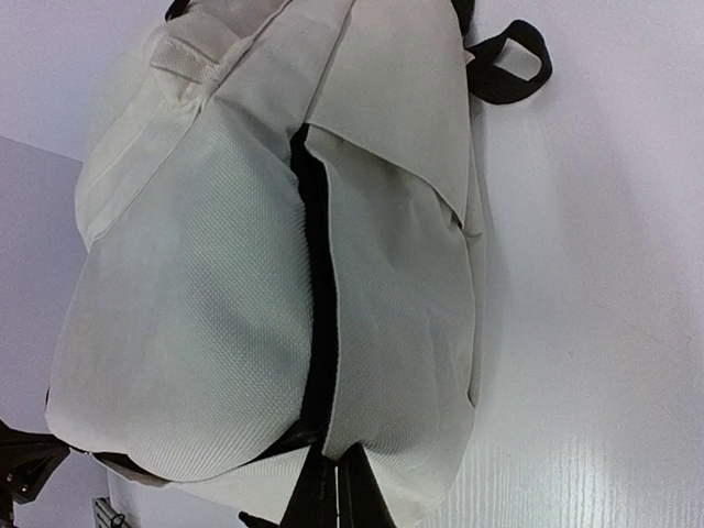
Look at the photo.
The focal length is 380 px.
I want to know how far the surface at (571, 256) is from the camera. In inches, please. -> 7.5
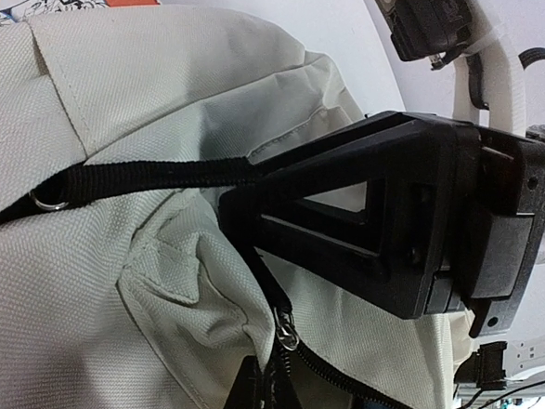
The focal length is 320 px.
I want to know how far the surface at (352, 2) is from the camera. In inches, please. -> 17.9
